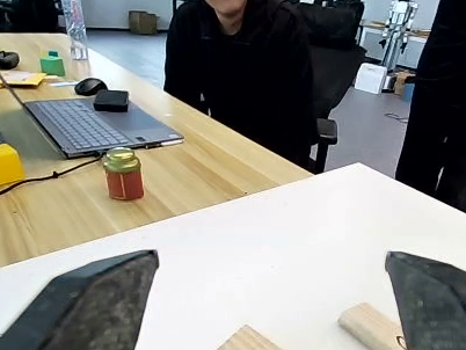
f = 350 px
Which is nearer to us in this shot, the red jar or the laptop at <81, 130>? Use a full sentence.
For the red jar versus the laptop at <81, 130>, closer to the camera is the red jar.
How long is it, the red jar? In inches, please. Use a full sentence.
The estimated length of the red jar is 3.1 in.
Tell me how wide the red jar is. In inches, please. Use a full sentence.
To fit around the red jar, the fingers should spread 1.9 in.
